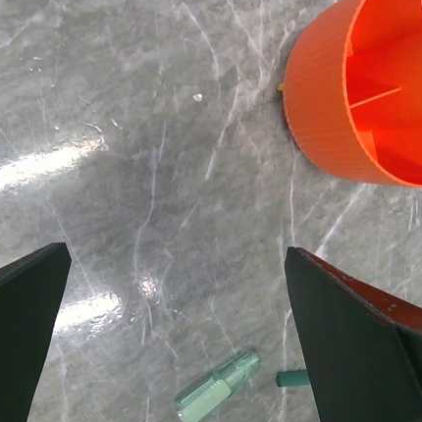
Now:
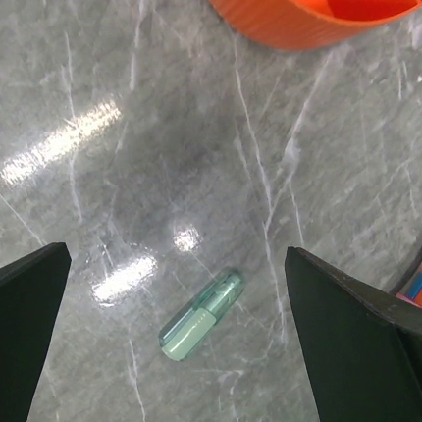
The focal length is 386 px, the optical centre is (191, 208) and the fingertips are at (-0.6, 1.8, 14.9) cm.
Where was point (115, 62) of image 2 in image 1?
[198, 154]
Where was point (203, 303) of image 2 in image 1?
[223, 375]
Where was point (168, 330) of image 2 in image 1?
[186, 395]
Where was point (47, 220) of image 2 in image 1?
[105, 275]
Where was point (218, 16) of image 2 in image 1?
[288, 135]
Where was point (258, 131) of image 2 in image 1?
[298, 233]
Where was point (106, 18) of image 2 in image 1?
[200, 118]
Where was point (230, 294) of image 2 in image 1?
[247, 370]
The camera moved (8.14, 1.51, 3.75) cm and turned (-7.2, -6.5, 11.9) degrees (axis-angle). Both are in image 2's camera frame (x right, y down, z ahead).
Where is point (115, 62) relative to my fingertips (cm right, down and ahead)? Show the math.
Match in image 1: (198, 154)
Lens distortion: small
Without the rotation = (198, 154) rotated by (7.2, 6.5, -11.9) degrees = (226, 98)
Shift in x = 226 - 115 = 111 px
Pixels from centre = 226 - 191 = 35 px
Depth = (focal length * move right - pixels from centre * move ahead) / shift = (386 * 8.14 - 35 * 3.75) / 111 = (3142.04 - 131.25) / 111 = 3010.79 / 111 = 27.1 cm
Right of the camera: about -5.4 cm
Down from the camera: about -10.4 cm
From the fingertips = (right, down, depth) - fingertips = (-5.4, -10.4, 27.1) - (-0.6, 1.8, 14.9) = (-4.8, -12.2, 12.2) cm
Between the fingers? no
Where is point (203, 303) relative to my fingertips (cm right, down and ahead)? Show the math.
Match in image 1: (223, 375)
Lens distortion: small
Without the rotation = (223, 375) rotated by (7.2, 6.5, -11.9) degrees = (293, 309)
Shift in x = 293 - 203 = 90 px
Pixels from centre = 293 - 191 = 102 px
Depth = (focal length * move right - pixels from centre * move ahead) / shift = (386 * 8.14 - 102 * 3.75) / 90 = (3142.04 - 382.5) / 90 = 2759.54 / 90 = 30.7 cm
Right of the camera = (x - centre x) * depth / focal length = (203 - 191) * 30.7 / 386 = 1.0 cm
Down from the camera = (y - centre y) * depth / focal length = (303 - 208) * 30.7 / 386 = 7.6 cm
From the fingertips = (right, down, depth) - fingertips = (1.0, 7.6, 30.7) - (-0.6, 1.8, 14.9) = (1.6, 5.8, 15.8) cm
Between the fingers? no
